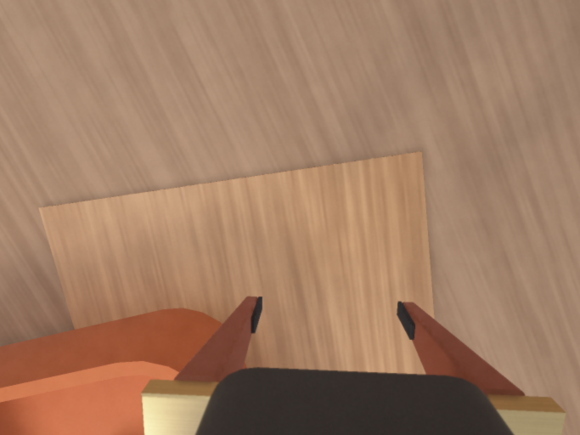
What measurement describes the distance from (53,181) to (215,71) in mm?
105

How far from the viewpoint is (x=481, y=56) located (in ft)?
0.56

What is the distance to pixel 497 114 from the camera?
0.580ft

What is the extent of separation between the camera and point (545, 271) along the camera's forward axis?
0.19 metres

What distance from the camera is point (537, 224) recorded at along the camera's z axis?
0.612 ft

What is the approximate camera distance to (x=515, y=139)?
0.18 metres

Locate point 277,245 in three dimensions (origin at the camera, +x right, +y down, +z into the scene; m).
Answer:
(-0.007, 0.015, 0.194)

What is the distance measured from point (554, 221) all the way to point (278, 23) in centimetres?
17.2

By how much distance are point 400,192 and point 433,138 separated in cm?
3.1

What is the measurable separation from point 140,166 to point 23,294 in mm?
104

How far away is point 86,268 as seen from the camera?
202 millimetres

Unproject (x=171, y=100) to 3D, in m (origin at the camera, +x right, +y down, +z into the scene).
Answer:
(-0.059, -0.059, 0.183)

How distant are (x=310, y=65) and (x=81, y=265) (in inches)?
6.41

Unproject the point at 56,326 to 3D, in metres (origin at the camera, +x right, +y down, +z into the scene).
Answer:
(-0.136, 0.064, 0.212)

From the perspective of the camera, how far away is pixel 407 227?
0.19m

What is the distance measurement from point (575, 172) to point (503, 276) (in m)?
0.06

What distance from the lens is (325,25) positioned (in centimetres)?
17.2

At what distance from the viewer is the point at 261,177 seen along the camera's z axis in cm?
18.7
